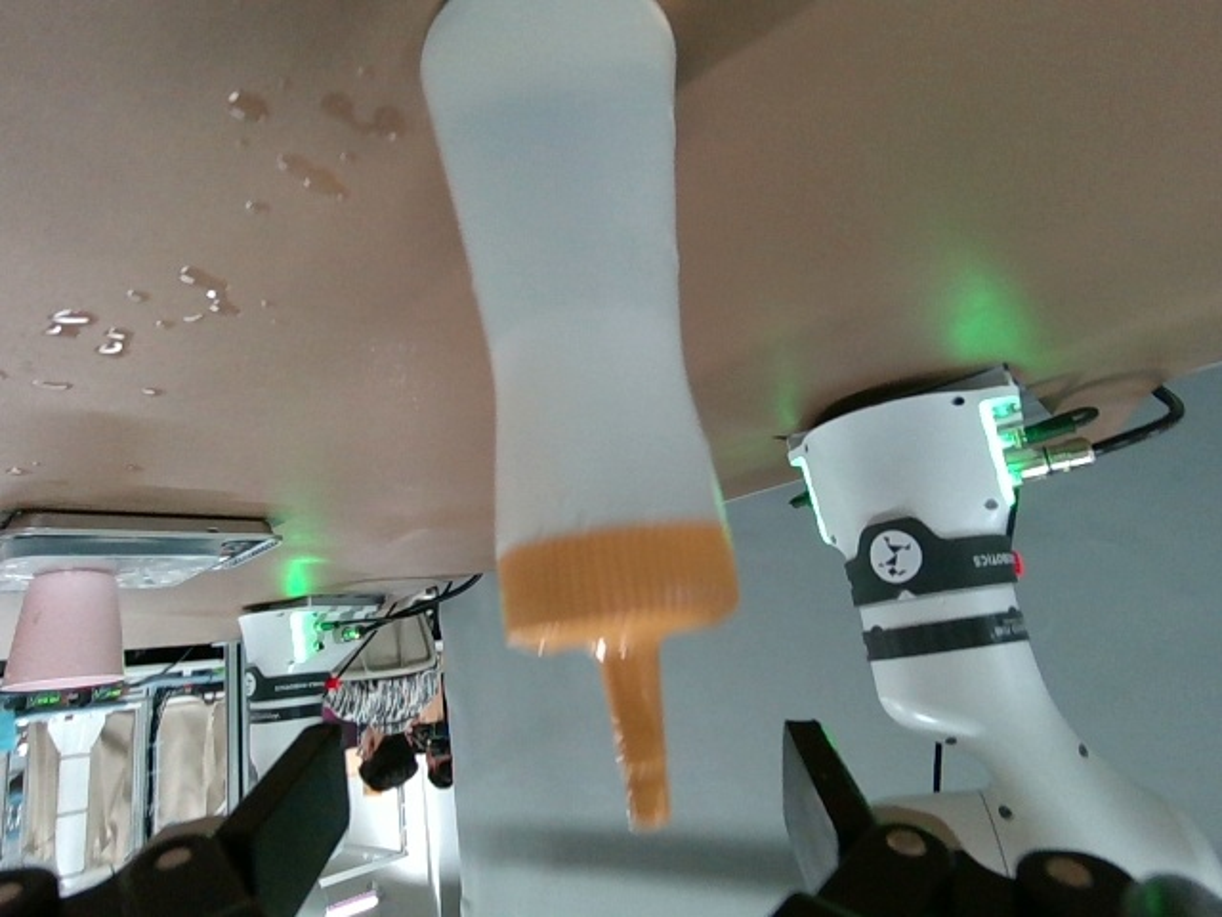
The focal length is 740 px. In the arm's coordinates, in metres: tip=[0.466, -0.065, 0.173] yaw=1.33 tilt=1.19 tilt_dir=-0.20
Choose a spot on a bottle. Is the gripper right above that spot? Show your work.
Bottle: at (548, 94)
Going straight down, the gripper lands at: (504, 71)
Error right in the image ≈ 0.012 m
Error up in the image ≈ 0.027 m (as if seen from straight overhead; perspective puts the point's pixel below the landing spot)
Image right, in the arm's axes = (cos(yaw), sin(yaw)) = (cos(1.33), sin(1.33)) = (0.238, 0.971)
Image up, in the arm's axes = (-sin(yaw), cos(yaw)) = (-0.971, 0.238)
Move = error right * image right + error up * image up = 0.012 * (0.238, 0.971) + 0.027 * (-0.971, 0.238) = (-0.023, 0.018) m
New position = tip + move = (0.466, -0.065) + (-0.023, 0.018) = (0.443, -0.047) m
Distance to move = sqrt((-0.023)^2 + 0.018^2) = 0.029 m
Lined up (within 0.02 m)? 0.029 >= 0.02, so no
